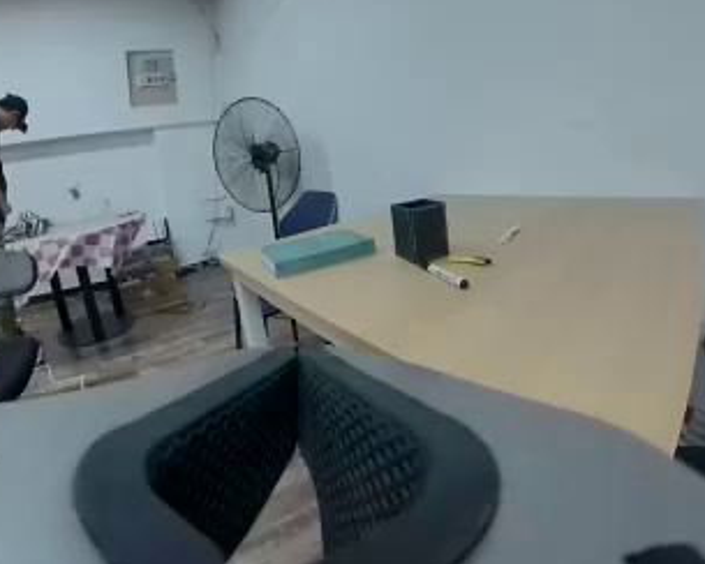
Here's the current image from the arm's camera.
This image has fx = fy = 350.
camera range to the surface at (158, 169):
2.8m
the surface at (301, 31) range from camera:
1.7m
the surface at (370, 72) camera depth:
1.5m
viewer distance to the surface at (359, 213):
2.0m
